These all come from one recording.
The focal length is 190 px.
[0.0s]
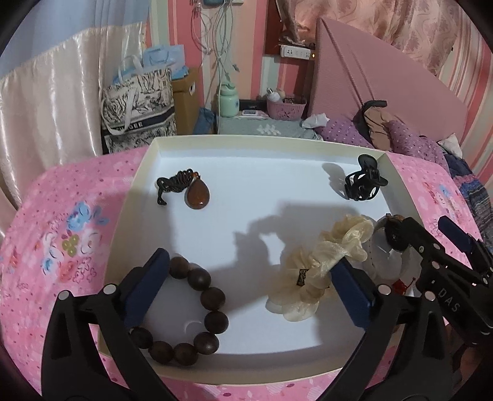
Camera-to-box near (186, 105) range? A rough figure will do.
approx. 665 millimetres
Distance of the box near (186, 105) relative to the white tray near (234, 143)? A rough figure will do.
approx. 572 millimetres
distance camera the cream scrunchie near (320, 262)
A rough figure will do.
approx. 106 millimetres
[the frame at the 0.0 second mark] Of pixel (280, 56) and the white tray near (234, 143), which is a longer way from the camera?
pixel (280, 56)
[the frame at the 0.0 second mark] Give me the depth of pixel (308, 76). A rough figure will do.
approx. 783 millimetres
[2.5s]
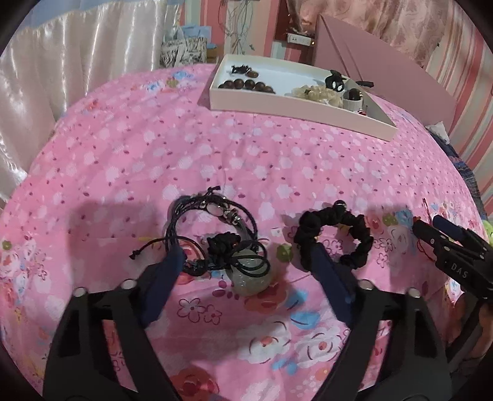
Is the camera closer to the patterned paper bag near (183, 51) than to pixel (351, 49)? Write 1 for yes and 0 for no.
1
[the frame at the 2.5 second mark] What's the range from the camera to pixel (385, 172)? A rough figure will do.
approx. 219 millimetres
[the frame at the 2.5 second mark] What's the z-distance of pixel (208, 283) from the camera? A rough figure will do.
approx. 123 millimetres
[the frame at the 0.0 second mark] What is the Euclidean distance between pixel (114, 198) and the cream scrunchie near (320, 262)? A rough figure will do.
approx. 224 millimetres
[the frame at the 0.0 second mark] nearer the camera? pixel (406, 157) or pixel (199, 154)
pixel (199, 154)
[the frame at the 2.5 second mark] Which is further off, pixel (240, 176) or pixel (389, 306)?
pixel (240, 176)
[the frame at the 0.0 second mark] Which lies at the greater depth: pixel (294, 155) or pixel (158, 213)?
pixel (294, 155)
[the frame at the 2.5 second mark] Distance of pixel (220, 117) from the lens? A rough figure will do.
approx. 245 millimetres
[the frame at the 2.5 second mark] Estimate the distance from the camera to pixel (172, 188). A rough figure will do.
approx. 166 millimetres
